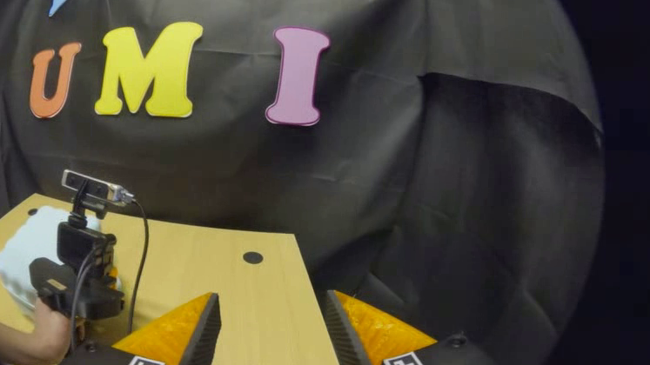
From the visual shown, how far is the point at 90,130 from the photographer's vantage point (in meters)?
0.72

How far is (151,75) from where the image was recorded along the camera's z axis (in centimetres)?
73.3

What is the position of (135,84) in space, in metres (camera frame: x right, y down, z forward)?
(-0.583, -0.374, 0.724)

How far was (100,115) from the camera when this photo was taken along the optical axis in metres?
0.72

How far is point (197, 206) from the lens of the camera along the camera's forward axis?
0.91m

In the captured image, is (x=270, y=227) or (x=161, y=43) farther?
(x=270, y=227)

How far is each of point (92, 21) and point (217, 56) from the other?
1.712 ft

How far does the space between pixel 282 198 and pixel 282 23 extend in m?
0.67

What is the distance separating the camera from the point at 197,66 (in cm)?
76.5

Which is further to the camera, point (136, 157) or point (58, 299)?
point (136, 157)

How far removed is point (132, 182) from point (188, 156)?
0.772 feet

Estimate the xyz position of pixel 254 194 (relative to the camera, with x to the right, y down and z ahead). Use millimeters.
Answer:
(-234, 42, 943)

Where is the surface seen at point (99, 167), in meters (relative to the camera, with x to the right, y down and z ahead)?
(-0.766, -0.075, 0.768)

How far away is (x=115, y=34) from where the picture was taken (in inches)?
25.08

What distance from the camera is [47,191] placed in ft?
2.29

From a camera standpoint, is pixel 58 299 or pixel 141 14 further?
pixel 141 14

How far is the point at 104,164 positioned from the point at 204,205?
40.1 cm

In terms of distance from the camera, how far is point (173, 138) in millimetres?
810

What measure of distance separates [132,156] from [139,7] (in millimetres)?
598

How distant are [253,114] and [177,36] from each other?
0.39 meters

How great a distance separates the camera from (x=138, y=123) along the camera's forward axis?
765 mm
